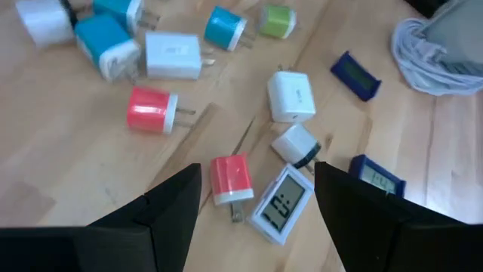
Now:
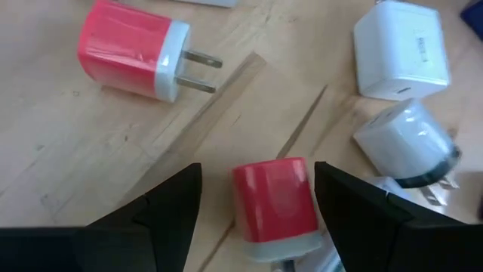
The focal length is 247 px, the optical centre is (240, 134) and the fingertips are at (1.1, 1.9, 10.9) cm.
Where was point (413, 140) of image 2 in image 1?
[296, 141]
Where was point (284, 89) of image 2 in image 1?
[230, 121]
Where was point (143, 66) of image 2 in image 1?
[158, 118]
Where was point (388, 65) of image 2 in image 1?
[282, 105]
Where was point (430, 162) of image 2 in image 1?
[306, 151]
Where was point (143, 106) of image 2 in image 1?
[153, 138]
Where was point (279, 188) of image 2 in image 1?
[232, 168]
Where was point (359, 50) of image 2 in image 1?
[270, 96]
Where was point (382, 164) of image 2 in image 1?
[285, 156]
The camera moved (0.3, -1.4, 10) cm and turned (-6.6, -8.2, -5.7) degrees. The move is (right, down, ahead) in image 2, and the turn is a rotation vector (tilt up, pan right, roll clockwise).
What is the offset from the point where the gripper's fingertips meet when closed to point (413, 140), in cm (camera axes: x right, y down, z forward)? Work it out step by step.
Match in image 1: (296, 141)
Lens distortion: small
Corrected for the turn = (296, 141) rotated by (6.6, 8.2, 5.7) degrees = (335, 120)
Shift in x = 335 - 413 = -78 px
Pixels from centre = 335 - 240 = 95 px
Depth = (focal length · move right - pixels from centre · move ahead) / shift = (247 · 0.3 - 95 · 10) / (-78) = (74.1 - 950) / (-78) = -875.9 / (-78) = 11.2 cm
Right of the camera ≈ 8.0 cm
Down from the camera ≈ 0.2 cm
Offset = (right, down, depth) - fingertips = (8.0, 0.2, 11.2) - (1.1, 1.9, 10.9) = (6.9, -1.7, 0.3) cm
Between the fingers? no
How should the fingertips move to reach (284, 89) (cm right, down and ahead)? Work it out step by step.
Match in image 1: (230, 121)
Lens distortion: small
Corrected for the turn = (230, 121) rotated by (6.6, 8.2, 5.7) degrees = (268, 93)
Shift in x = 268 - 284 = -16 px
Pixels from centre = 268 - 240 = 28 px
Depth = (focal length · move right - pixels from centre · move ahead) / shift = (247 · 0.3 - 28 · 10) / (-16) = (74.1 - 280) / (-16) = -205.9 / (-16) = 12.9 cm
Right of the camera = (x - centre x) · depth / focal length = (284 - 240) · 12.9 / 247 = 2.3 cm
Down from the camera = (y - centre y) · depth / focal length = (89 - 134) · 12.9 / 247 = -2.4 cm
Offset = (right, down, depth) - fingertips = (2.3, -2.4, 12.9) - (1.1, 1.9, 10.9) = (1.2, -4.3, 2.0) cm
Between the fingers? no
